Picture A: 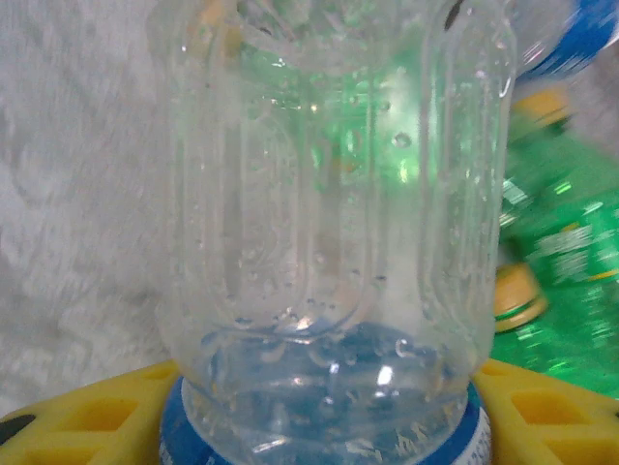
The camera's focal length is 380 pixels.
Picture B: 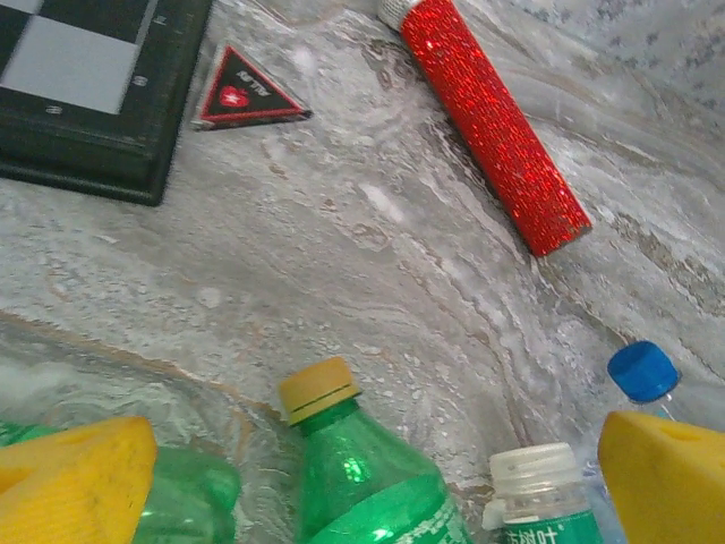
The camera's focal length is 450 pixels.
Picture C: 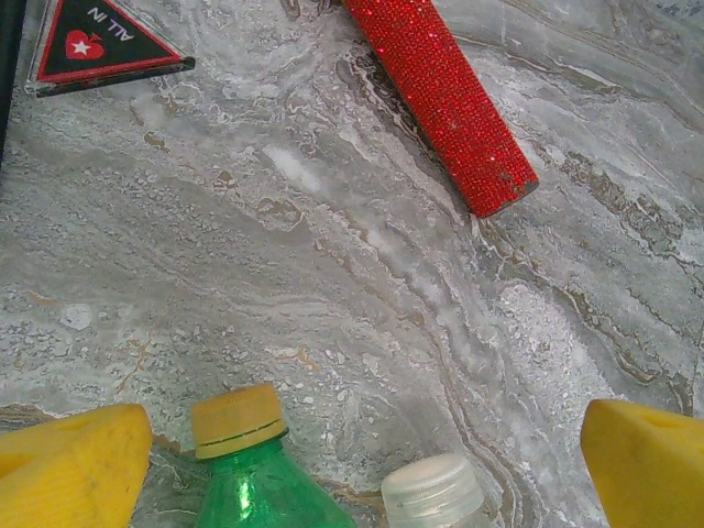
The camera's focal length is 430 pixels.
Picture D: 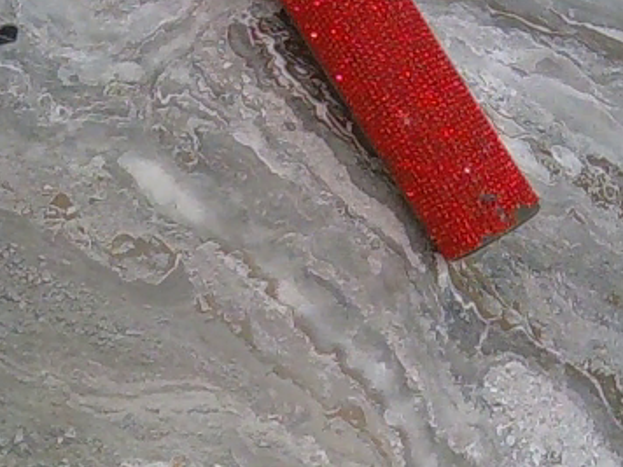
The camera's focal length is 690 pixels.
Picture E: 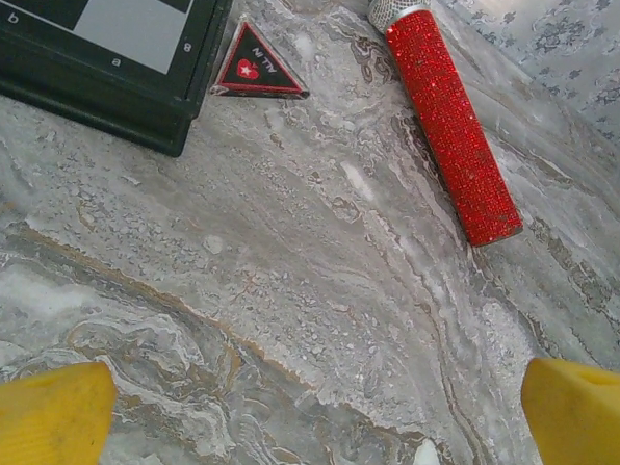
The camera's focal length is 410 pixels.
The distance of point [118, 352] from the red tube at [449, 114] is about 27 cm.
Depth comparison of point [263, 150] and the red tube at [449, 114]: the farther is the red tube at [449, 114].
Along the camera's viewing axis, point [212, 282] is 21 cm out.
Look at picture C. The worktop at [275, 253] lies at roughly 20 cm from the camera.
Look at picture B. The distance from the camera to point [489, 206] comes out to 30 cm.
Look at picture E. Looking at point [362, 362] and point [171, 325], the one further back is point [362, 362].
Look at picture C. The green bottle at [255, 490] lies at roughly 14 cm from the camera.
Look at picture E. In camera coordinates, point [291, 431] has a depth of 21 cm.
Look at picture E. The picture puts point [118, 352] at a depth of 18 cm.
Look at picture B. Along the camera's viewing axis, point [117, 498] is 8 cm out.
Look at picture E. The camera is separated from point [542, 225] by 38 cm.
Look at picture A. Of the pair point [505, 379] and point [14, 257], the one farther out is point [14, 257].
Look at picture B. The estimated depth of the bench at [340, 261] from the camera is 24 cm.
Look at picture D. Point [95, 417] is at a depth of 19 cm.
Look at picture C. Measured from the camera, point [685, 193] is 34 cm away.
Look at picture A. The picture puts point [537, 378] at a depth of 7 cm.
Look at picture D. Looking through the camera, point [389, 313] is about 25 cm away.
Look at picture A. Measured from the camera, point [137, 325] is 14 cm away.
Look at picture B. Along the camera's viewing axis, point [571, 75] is 39 cm out.
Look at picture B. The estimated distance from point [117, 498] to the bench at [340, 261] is 17 cm.
